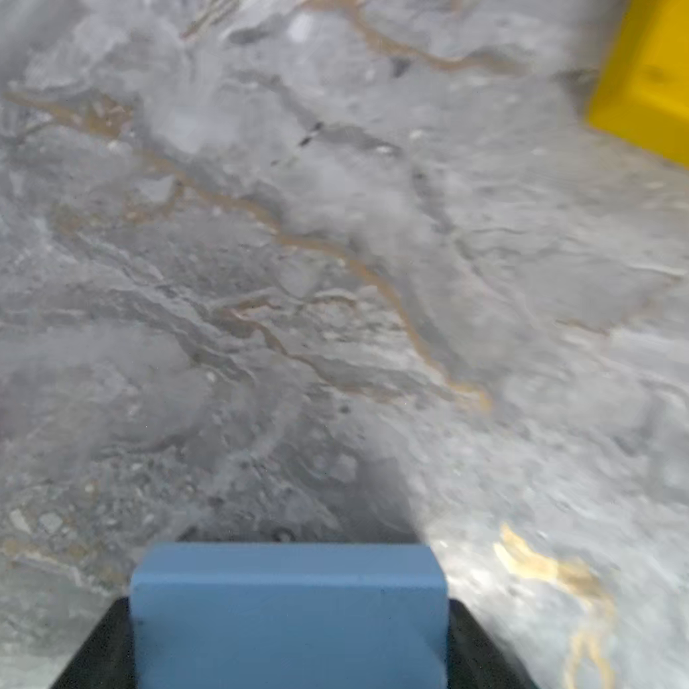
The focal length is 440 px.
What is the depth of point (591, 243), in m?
0.095
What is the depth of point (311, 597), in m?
0.081
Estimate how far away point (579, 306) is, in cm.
9.7
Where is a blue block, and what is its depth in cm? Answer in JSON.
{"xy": [278, 634], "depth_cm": 8.2}
